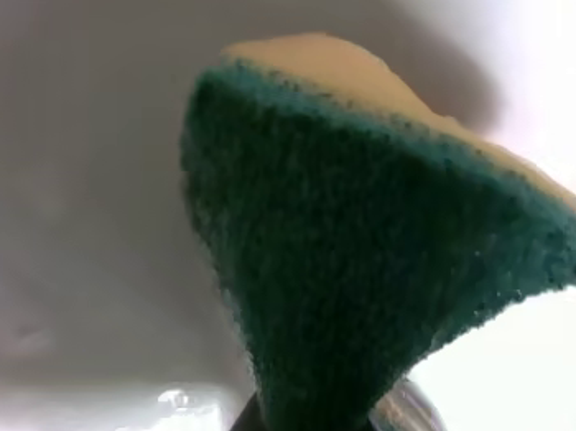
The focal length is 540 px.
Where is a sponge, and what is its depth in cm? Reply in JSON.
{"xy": [382, 229], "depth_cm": 7.5}
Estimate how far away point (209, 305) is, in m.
0.101
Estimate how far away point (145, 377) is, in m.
0.102
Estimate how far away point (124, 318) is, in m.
0.099
